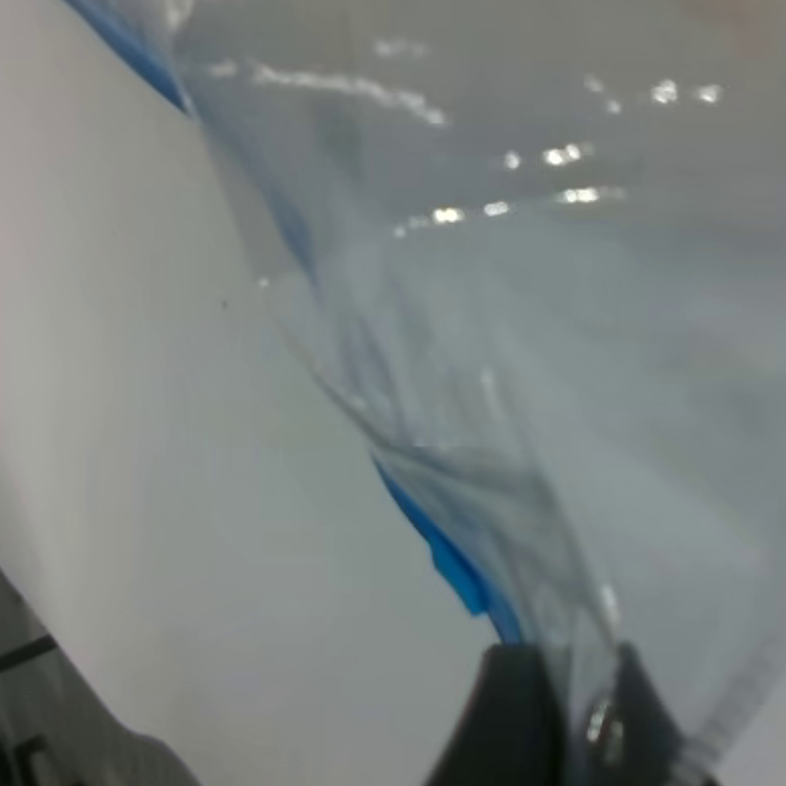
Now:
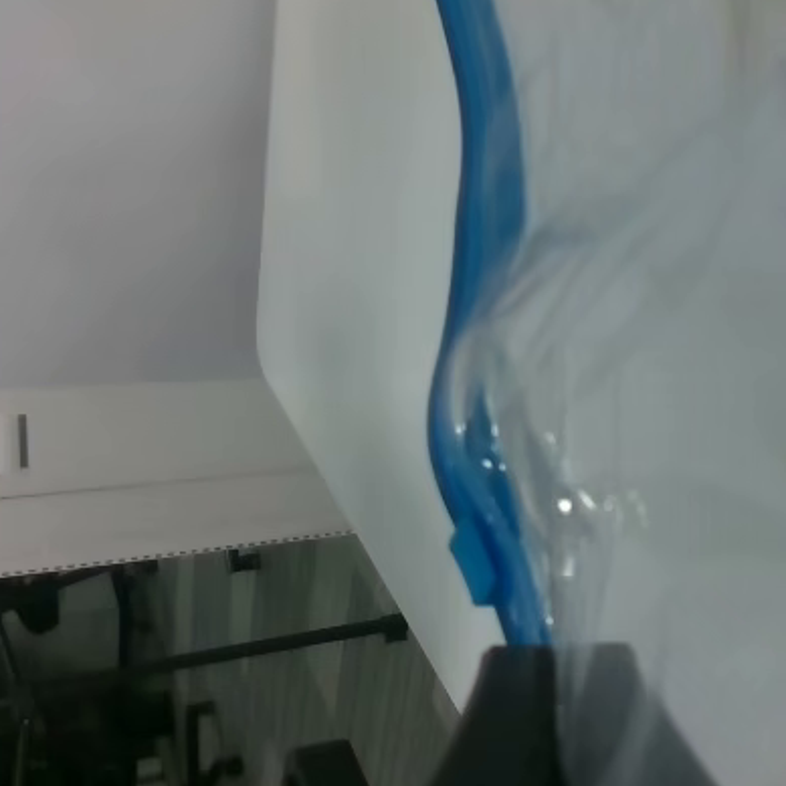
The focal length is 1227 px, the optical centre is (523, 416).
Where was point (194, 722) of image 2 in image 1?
[27, 761]
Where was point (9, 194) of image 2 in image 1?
out of view
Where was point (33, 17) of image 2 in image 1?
out of view
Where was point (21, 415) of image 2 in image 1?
out of view
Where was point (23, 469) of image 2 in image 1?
out of view
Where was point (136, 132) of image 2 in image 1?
out of view
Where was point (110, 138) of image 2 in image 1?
out of view
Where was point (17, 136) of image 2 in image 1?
out of view
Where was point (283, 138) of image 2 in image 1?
out of view
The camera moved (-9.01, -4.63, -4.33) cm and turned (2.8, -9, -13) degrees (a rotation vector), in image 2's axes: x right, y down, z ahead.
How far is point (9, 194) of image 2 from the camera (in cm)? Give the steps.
In image 1: out of view, so can't triangulate
Depth by eye: about 66.3 cm
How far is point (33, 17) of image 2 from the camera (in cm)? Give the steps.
In image 1: out of view, so can't triangulate
Depth by eye: about 60.6 cm
